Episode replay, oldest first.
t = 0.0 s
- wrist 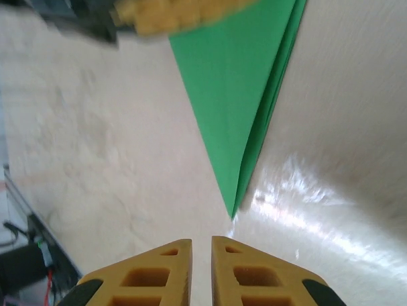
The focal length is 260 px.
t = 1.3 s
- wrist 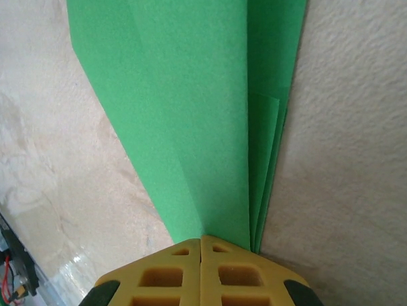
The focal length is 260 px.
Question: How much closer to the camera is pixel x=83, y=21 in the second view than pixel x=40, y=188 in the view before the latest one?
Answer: 32.3 centimeters.

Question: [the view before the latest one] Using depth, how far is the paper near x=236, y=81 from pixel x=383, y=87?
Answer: 6.5 centimeters.

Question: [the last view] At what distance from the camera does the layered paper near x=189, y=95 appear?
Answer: 7.5 centimeters.

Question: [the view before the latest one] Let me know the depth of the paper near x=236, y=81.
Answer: 13.6 centimeters.

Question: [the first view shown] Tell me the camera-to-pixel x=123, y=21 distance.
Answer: 10.3 centimeters.

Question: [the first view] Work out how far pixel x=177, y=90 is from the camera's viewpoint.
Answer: 16.8 centimeters.

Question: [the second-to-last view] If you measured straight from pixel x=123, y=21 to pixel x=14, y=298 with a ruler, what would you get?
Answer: 44.8 centimeters.

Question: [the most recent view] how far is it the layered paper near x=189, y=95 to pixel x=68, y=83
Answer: 8.3 centimeters.

